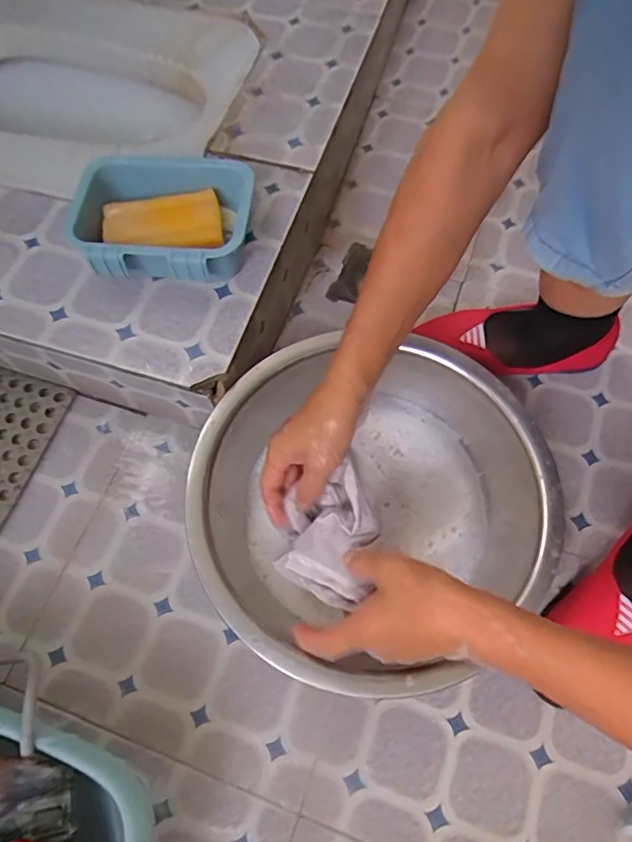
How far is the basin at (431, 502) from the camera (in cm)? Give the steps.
Edges: (184, 513), (564, 513)
Real size ≈ 37.2 cm
Apparent size = 564 - 184 = 380 px
Focal length ≈ 520 px
Distance = focal length · real size / apparent size = 520 · 37.2 / 380 = 50.9 cm
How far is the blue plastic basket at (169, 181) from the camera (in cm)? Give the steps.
Edges: (69, 220), (249, 220)
Real size ≈ 18.9 cm
Apparent size = 249 - 69 = 180 px
Distance = focal length · real size / apparent size = 520 · 18.9 / 180 = 54.6 cm
